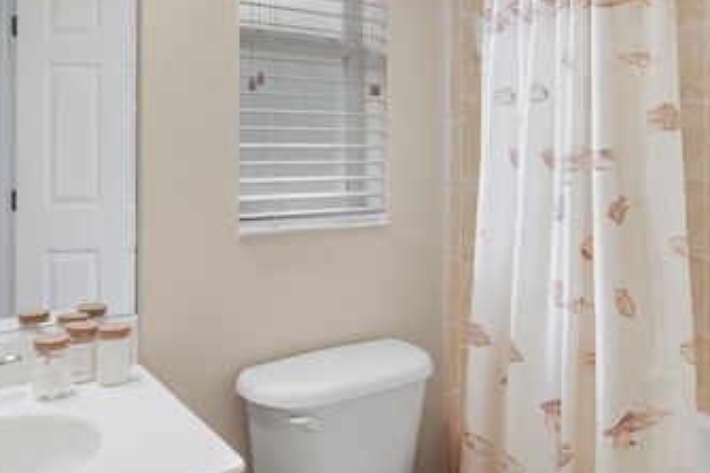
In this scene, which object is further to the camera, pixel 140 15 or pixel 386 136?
pixel 386 136

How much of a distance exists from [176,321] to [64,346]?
0.30m

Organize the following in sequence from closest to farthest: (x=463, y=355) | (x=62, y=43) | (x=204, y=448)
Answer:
(x=204, y=448) < (x=62, y=43) < (x=463, y=355)

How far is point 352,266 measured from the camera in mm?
1841

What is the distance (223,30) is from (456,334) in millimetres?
1160

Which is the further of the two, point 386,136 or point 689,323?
point 386,136

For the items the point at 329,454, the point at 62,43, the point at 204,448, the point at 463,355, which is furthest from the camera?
the point at 463,355

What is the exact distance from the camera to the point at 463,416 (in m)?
2.01

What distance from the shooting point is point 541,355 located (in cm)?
172

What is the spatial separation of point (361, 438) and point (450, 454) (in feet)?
1.92

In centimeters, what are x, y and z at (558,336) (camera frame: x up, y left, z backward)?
(-24, -51, -165)

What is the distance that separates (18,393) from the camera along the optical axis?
4.35 feet

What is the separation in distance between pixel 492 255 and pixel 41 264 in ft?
3.71

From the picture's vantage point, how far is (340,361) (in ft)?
5.55

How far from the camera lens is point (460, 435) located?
2.07m

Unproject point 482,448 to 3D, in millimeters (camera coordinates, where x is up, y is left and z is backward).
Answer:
(-576, -353, -1884)

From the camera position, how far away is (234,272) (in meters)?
1.62

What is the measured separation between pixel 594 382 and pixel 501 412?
340mm

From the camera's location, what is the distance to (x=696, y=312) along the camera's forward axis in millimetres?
2310

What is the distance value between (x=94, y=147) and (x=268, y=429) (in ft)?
2.50

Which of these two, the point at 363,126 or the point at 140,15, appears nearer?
the point at 140,15

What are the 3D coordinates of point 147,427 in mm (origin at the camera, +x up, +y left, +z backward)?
(-325, 362, -1182)

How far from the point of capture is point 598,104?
1459mm
